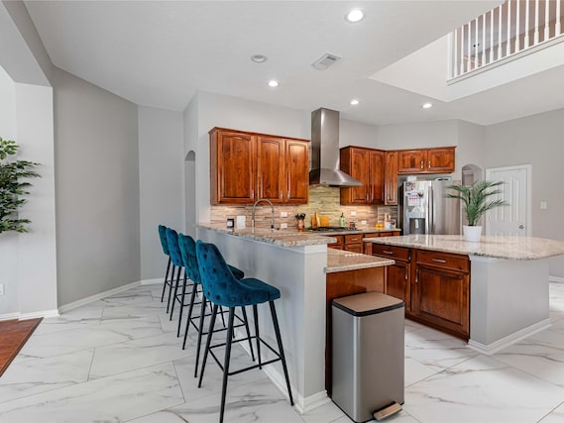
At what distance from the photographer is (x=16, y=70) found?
2982 millimetres

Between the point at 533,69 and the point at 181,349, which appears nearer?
the point at 181,349

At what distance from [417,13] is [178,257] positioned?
3.12m

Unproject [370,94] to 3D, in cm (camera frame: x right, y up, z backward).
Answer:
(130, 172, -433)

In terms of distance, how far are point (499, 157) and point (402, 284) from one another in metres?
4.27

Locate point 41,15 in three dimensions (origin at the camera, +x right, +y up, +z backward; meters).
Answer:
(-2.08, 1.69, -2.51)

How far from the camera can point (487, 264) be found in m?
2.57

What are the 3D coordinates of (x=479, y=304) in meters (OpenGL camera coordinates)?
(1.76, -0.83, -2.64)

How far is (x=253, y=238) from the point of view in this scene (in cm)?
214

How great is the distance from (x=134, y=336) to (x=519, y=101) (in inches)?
247

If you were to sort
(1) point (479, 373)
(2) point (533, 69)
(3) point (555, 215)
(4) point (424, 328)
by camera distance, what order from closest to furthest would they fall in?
1. (1) point (479, 373)
2. (4) point (424, 328)
3. (2) point (533, 69)
4. (3) point (555, 215)

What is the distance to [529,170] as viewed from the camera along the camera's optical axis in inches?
213

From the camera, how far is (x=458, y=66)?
17.0 feet

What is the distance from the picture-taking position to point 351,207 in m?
5.67

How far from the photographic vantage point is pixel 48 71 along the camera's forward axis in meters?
3.21

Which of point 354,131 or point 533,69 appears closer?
point 533,69

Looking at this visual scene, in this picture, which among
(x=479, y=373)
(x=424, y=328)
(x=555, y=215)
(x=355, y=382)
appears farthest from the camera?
(x=555, y=215)

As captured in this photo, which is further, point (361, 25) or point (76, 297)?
point (76, 297)

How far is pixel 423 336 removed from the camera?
293 cm

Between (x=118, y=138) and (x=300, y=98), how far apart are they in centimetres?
279

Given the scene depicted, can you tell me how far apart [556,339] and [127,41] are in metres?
5.11

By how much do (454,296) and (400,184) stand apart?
337cm

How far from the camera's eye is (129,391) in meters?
2.05
